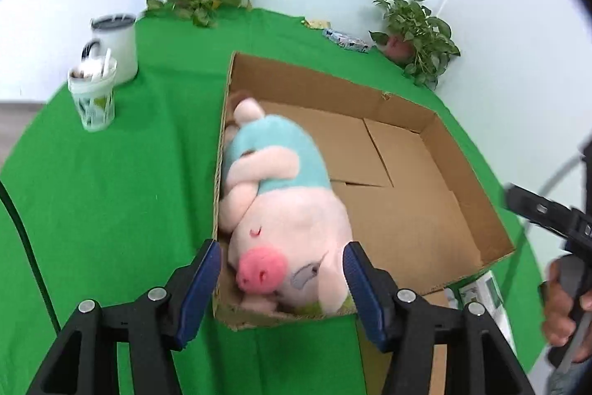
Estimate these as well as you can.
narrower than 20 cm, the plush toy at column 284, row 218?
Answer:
Yep.
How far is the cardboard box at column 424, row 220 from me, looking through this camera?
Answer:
Estimated at 337 mm.
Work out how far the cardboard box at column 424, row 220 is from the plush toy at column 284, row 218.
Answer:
~274 mm
